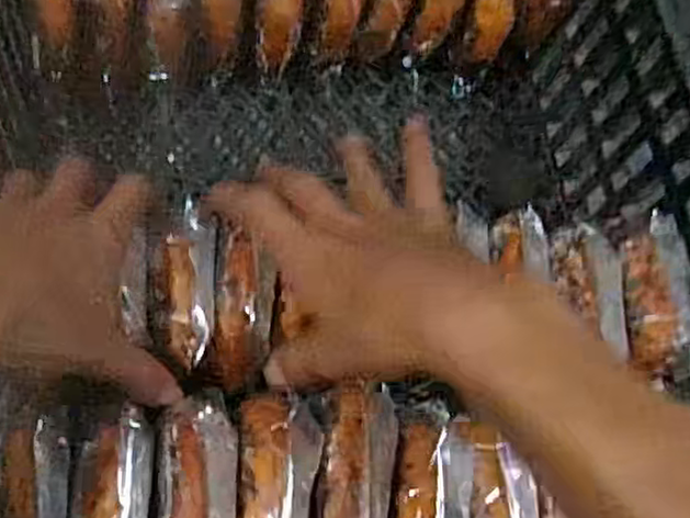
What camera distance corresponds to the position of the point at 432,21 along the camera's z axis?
54.2 centimetres

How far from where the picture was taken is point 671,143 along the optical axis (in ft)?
1.53

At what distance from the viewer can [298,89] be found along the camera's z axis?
541 millimetres

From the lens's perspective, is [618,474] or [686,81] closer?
[618,474]

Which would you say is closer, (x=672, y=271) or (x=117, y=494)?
(x=117, y=494)

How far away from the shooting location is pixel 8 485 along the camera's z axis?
1.067 feet

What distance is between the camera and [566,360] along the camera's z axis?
27.4 cm

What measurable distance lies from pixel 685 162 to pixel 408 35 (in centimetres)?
19.7

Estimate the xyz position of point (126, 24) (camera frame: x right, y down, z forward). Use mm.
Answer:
(-141, -151, 474)

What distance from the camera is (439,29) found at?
1.792 feet

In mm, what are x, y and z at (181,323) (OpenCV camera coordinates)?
(-82, 32, 368)

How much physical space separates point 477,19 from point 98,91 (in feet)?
0.87

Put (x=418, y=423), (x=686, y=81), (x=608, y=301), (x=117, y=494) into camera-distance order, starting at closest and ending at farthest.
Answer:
(x=117, y=494), (x=418, y=423), (x=608, y=301), (x=686, y=81)

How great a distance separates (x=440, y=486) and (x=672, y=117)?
0.847 ft

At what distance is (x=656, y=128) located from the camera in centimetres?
48.3

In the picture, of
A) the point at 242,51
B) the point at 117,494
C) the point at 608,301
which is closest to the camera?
the point at 117,494

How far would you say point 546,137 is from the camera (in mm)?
587

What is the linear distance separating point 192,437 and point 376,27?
0.32 metres

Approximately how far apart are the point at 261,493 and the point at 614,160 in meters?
0.32

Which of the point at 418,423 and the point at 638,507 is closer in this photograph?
the point at 638,507

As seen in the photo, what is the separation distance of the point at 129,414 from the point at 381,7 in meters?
0.33

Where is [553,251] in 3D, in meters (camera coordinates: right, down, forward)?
(0.110, -0.004, 0.438)

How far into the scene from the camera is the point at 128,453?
326mm
